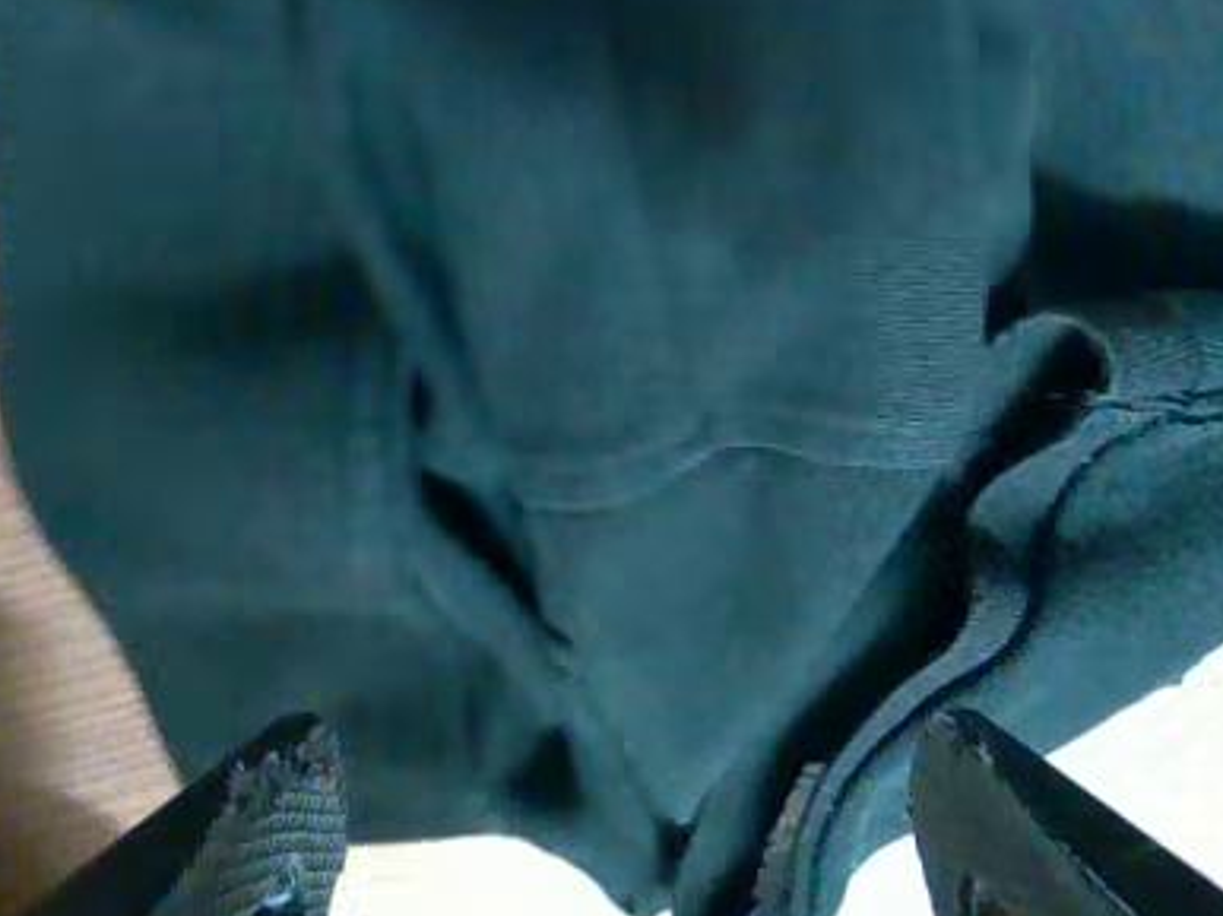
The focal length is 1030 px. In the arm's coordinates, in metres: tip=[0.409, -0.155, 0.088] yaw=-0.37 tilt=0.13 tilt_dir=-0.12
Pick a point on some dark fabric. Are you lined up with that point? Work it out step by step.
Dark fabric: at (521, 419)
Spot straight below the gripper: (562, 404)
Gap right in the picture ~ -0.006 m
Gap up in the picture ~ -0.003 m
Picture right, in the arm's axes = (cos(yaw), sin(yaw)) = (cos(-0.37), sin(-0.37)) = (0.932, -0.362)
Picture up, in the arm's axes = (-sin(yaw), cos(yaw)) = (0.362, 0.932)
Move = gap right * picture right + gap up * picture up = -0.006 * (0.932, -0.362) + (-0.003) * (0.362, 0.932) = (-0.007, -0.001) m
Target = tip + move = (0.409, -0.155) + (-0.007, -0.001) = (0.402, -0.156) m
Distance to move = sqrt((-0.007)**2 + (-0.001)**2) = 0.007 m
Lined up (within 0.02 m)? 0.007 < 0.02, so yes
